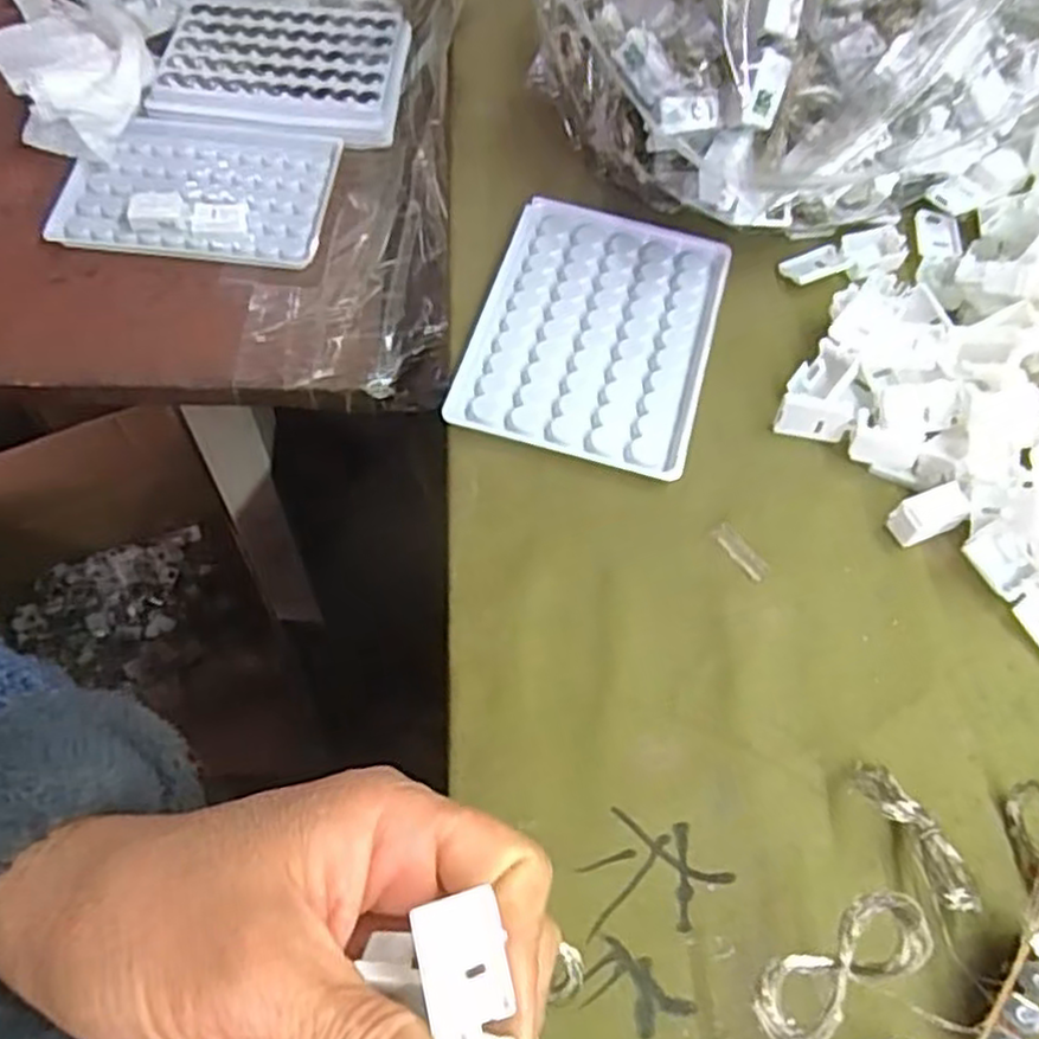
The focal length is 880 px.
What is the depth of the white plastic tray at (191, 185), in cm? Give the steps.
Edges: (68, 177), (328, 206)
Physical span ≈ 13.2 cm
Span in the image = √((328 - 68)² + (206 - 177)²) = 262 px
Depth = focal length · physical span / span in the image = 880 · 13.2 / 262 = 44.3 cm
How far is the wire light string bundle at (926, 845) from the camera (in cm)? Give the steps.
Edges: (868, 764), (972, 913)
Physical span ≈ 5.6 cm
Span in the image = √((972 - 868)² + (913 - 764)²) = 182 px
Depth = focal length · physical span / span in the image = 880 · 5.6 / 182 = 27.1 cm
